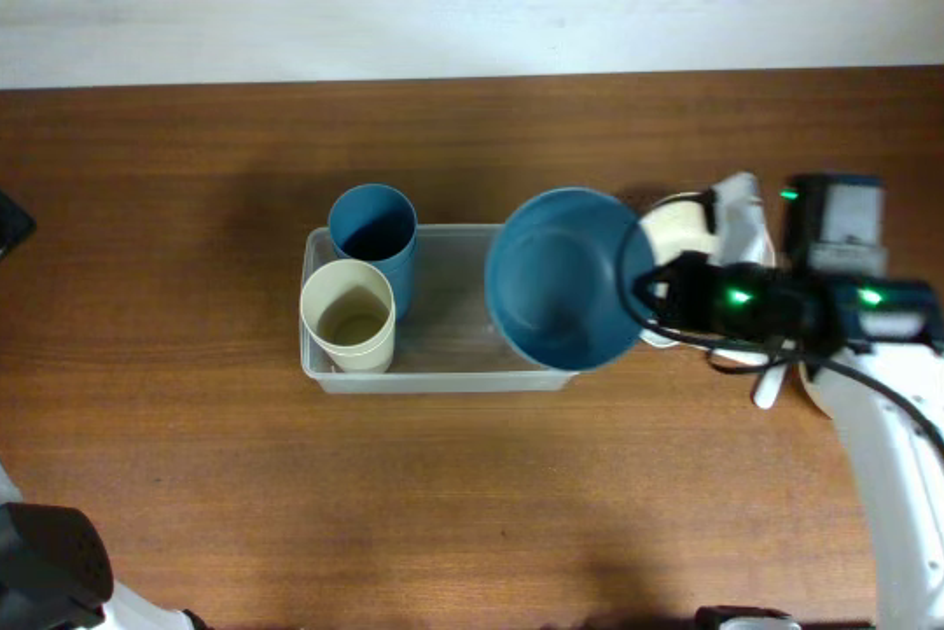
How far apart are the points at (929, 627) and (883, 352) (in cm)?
16.1
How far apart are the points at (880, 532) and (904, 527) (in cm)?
2.5
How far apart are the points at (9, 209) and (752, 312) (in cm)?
61.4
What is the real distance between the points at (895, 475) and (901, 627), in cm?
8.2
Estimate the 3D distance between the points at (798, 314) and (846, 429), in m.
0.081
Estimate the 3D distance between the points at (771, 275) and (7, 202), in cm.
62.5
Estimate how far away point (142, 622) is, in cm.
59.6
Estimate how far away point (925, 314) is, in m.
0.504
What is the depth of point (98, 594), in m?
0.473
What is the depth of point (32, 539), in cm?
41.7
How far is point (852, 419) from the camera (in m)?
0.494
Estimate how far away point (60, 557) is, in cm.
44.2
